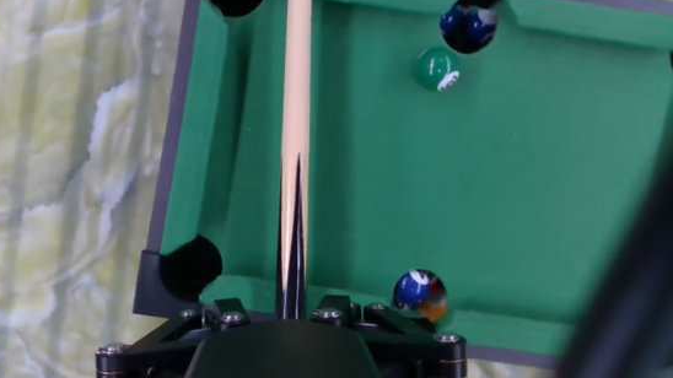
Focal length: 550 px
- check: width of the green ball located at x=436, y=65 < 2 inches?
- yes
